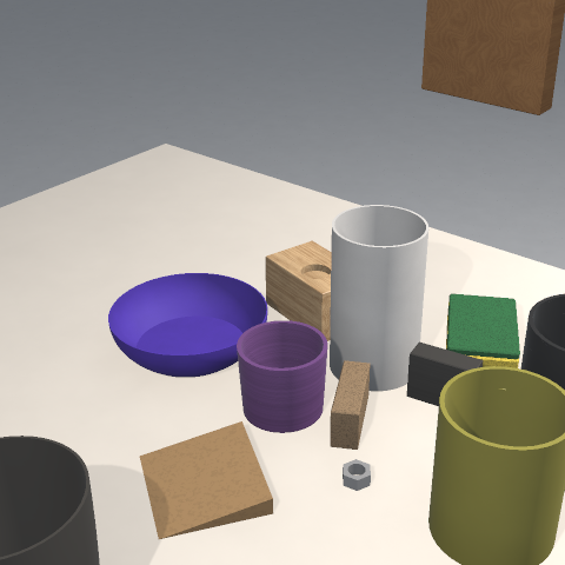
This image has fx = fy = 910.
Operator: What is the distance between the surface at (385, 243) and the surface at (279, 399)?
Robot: 16.6 cm
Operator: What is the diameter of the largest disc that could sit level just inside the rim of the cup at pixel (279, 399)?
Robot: 6.3 cm
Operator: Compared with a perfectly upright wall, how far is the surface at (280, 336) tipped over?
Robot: 2 deg
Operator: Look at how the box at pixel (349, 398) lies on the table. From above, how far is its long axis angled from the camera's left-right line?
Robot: 78 deg
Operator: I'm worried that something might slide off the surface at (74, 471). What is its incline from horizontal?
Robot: 90 deg
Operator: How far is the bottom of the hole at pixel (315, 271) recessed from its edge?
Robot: 0.7 cm
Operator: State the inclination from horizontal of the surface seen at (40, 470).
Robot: 89 deg
